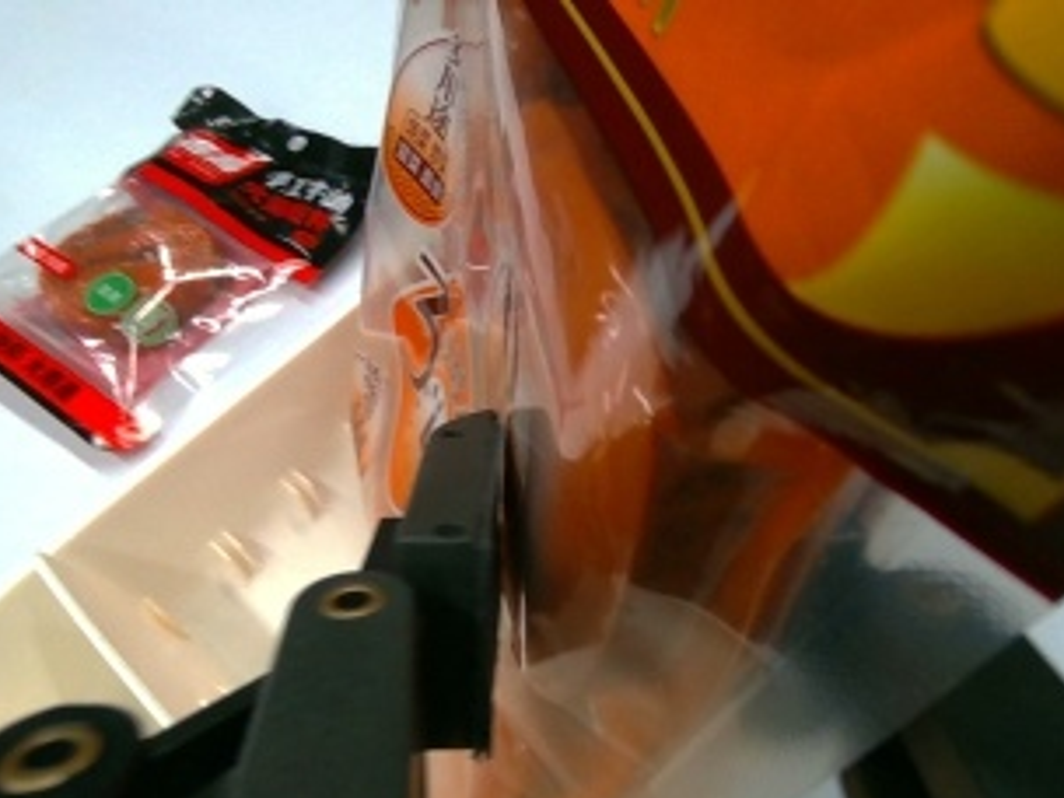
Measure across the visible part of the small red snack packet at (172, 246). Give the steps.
True size ≈ 15.1 cm
Opposite edges: (26, 387), (296, 128)
Apparent size = sqrt((296 - 26)^2 + (387 - 128)^2) = 374 px
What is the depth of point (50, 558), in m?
0.17
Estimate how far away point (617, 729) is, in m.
0.08
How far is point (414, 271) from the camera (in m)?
0.15
